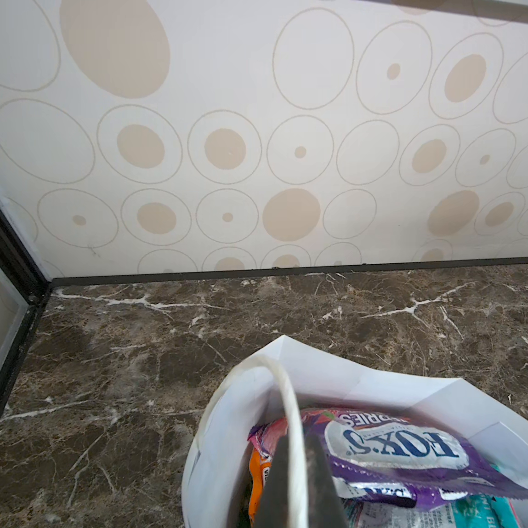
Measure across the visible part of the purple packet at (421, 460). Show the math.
Real span ≈ 5.2 cm
Edge pixels: (415, 506), (427, 423)
Span in pixels = √((427 − 415)² + (506 − 423)²) = 84 px
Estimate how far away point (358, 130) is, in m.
0.462
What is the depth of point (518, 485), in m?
0.182
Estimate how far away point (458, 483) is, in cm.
16.2
